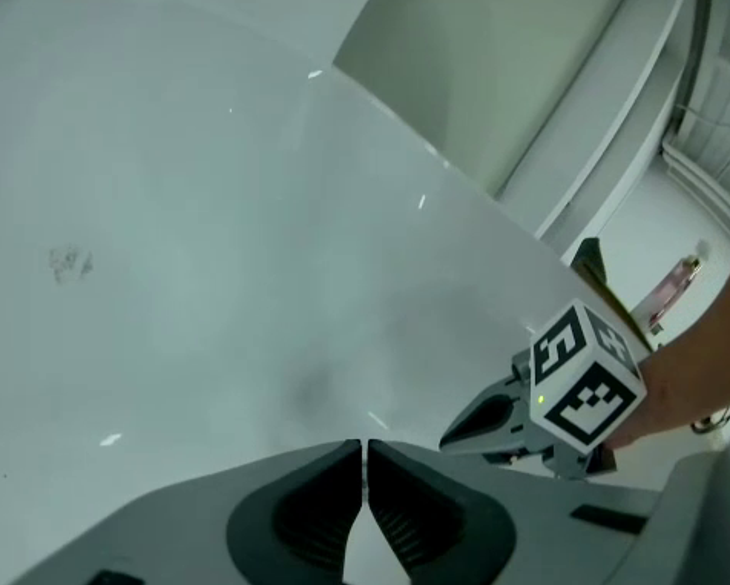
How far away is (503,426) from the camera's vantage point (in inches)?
6.68

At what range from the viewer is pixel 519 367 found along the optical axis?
0.180 metres

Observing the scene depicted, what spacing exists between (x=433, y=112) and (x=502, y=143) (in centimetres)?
33.9

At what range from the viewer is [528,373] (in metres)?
0.174

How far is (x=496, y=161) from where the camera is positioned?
69.6 centimetres

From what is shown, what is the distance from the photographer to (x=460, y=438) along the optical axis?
197mm

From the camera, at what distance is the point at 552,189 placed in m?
0.685

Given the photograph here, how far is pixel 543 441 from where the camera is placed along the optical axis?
13.4 centimetres

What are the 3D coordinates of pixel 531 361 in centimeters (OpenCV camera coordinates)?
(14.1, 5.4, 16.6)

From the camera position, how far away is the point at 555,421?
0.119 metres

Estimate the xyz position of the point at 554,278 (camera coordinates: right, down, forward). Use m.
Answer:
(0.329, -0.033, 0.345)

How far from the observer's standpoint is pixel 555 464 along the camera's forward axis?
13.3 cm

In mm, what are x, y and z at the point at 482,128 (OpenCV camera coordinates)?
(333, -480, 571)
